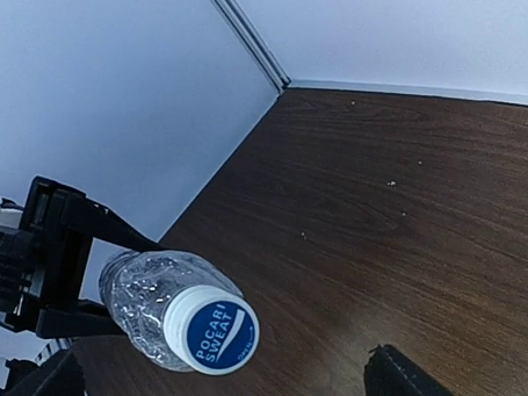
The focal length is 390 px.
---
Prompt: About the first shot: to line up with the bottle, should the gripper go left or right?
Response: Left

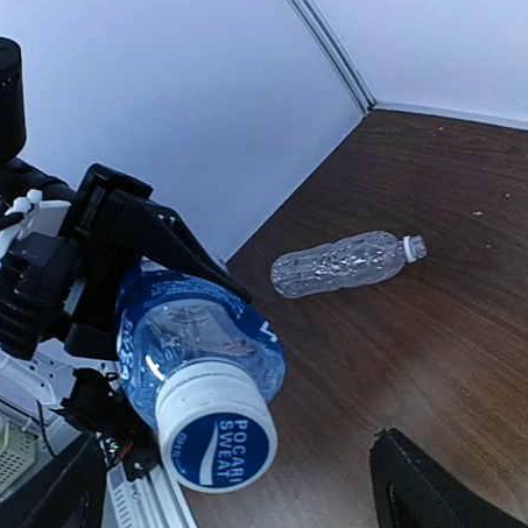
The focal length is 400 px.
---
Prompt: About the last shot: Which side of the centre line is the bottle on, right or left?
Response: Right

